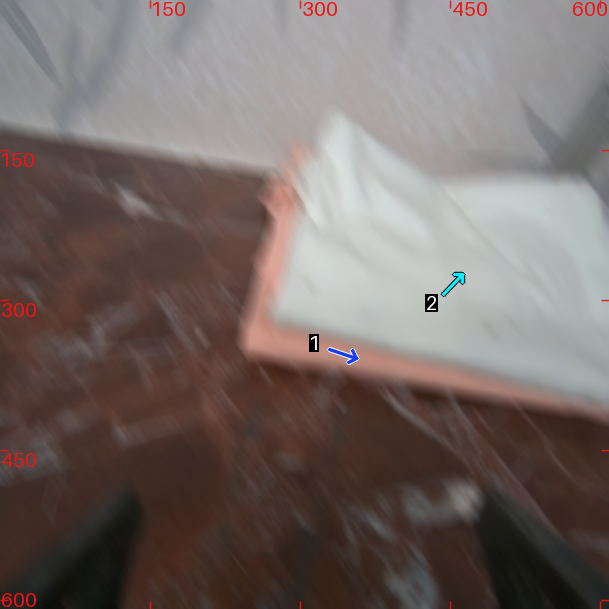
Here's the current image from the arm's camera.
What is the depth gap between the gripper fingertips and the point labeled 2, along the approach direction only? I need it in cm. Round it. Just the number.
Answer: 17
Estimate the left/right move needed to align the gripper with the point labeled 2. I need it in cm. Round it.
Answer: 12 to the right
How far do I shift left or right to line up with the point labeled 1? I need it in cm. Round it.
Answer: 4 to the right
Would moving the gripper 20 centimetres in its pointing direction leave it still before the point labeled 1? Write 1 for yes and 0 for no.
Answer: 0
